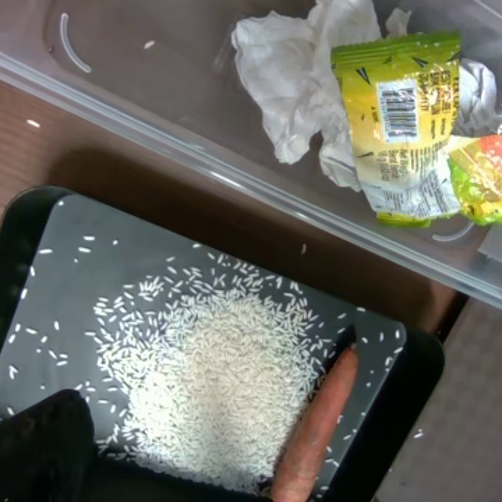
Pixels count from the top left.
<question>How far apart are the fingertips and the black tray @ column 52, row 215? Roughly is fine. Use a full sentence.</question>
<answer>The black tray sits 229 mm from the gripper's fingertips.</answer>
<question>The carrot, left or right of the fingertips, and how much? Roughly is fine. Use a full sentence.</question>
<answer>The horizontal offset in the image from the tool tip to the carrot is 5 mm right.</answer>
<question>Tool tip moves 300 mm along its heading. Still short of the carrot afterwards? (yes/no)</question>
<answer>no</answer>
